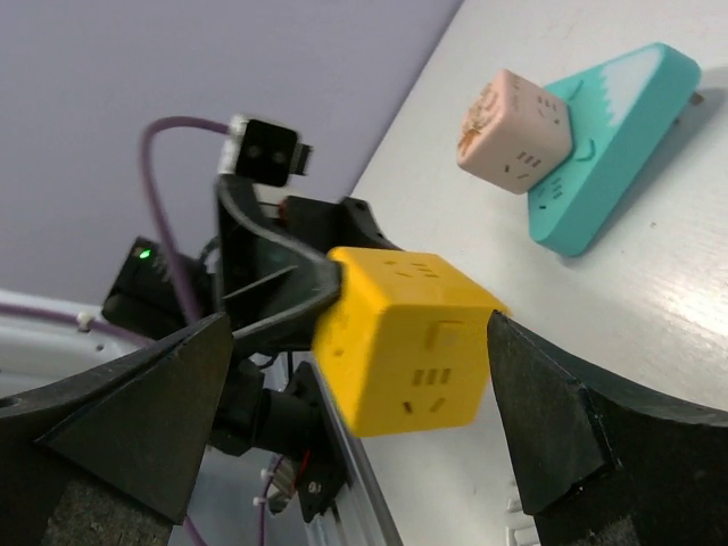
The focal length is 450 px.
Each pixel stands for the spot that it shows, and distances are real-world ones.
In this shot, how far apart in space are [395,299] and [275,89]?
0.575 metres

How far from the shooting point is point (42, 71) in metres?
0.550

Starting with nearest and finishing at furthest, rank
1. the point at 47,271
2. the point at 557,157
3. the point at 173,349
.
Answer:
the point at 173,349, the point at 557,157, the point at 47,271

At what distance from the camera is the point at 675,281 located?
24.5cm

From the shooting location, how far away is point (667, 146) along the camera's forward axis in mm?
283

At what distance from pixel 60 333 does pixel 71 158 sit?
1.181 feet

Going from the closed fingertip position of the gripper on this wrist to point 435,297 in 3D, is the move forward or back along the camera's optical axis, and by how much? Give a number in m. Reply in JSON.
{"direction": "forward", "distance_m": 0.024}

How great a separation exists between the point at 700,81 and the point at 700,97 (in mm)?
19

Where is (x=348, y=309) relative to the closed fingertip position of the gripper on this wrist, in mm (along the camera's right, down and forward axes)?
(-4, -3, 32)

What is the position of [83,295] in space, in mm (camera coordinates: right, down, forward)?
(-431, 36, 660)

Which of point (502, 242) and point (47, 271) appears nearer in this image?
point (502, 242)

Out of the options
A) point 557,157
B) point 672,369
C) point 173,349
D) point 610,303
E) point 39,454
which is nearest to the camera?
point 39,454

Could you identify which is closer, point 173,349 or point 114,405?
point 114,405

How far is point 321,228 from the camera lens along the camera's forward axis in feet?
0.972

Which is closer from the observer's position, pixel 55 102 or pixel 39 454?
pixel 39 454

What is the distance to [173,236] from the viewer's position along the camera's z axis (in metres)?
0.670

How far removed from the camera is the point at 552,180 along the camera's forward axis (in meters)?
0.307

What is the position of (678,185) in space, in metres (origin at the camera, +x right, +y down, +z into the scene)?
(0.183, -0.051, 0.266)

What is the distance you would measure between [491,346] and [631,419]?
0.078 metres

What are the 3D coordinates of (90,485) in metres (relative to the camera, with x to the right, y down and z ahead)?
(-0.049, 0.037, 0.077)

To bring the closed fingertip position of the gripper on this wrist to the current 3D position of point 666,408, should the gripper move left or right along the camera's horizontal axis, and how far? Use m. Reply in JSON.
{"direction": "right", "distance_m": 0.054}

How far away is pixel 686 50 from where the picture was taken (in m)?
0.301

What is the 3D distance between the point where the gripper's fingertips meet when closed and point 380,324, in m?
0.014

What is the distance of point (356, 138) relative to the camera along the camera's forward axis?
2.326 ft

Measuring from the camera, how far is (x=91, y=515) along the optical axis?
0.078m
